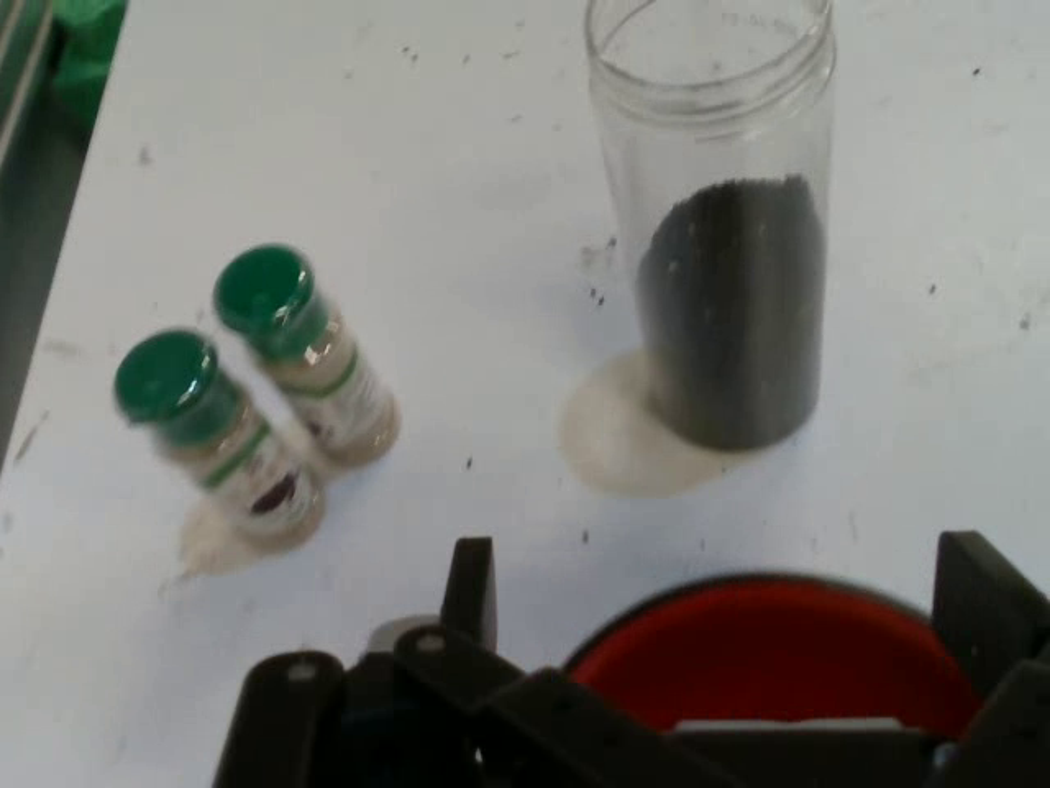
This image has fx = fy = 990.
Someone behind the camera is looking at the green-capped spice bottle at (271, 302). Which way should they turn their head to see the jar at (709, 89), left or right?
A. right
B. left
A
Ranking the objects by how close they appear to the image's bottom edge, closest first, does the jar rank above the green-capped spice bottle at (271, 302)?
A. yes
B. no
B
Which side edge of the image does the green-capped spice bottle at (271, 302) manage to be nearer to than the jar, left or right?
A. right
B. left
B
